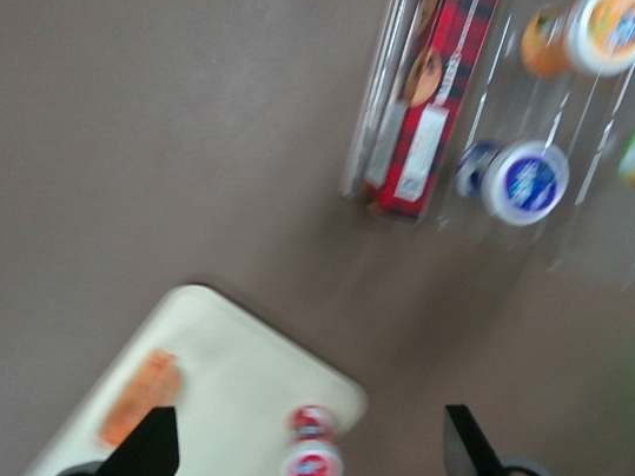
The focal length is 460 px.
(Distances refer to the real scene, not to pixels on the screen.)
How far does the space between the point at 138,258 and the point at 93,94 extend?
0.549 feet

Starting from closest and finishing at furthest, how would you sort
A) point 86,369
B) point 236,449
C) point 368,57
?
point 368,57, point 86,369, point 236,449

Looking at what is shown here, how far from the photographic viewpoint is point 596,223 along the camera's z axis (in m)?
0.51

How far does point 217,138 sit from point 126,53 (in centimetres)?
11.1

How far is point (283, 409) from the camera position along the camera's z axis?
55.1 cm

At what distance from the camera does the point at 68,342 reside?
1.687 ft

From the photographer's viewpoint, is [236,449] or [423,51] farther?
[236,449]

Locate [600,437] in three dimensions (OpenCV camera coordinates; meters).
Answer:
(0.391, 0.277, 0.592)

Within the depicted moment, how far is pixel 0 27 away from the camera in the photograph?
0.43m

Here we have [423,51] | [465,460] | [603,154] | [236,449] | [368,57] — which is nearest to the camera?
[465,460]

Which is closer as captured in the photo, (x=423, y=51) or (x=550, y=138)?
(x=423, y=51)

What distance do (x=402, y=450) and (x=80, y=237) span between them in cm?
46.3

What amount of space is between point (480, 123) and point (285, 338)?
1.049ft

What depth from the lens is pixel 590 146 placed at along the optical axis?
0.49m

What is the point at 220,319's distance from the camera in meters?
0.51

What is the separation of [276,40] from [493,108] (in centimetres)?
23.0

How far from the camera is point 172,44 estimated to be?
443mm

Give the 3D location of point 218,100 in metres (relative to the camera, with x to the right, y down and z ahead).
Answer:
(-0.097, -0.135, 0.458)

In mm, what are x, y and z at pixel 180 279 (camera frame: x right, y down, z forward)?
(-148, 46, 503)

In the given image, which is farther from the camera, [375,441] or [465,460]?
[375,441]

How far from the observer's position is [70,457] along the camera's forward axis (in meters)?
0.55

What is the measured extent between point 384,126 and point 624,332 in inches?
16.60

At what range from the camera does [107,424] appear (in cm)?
54.2
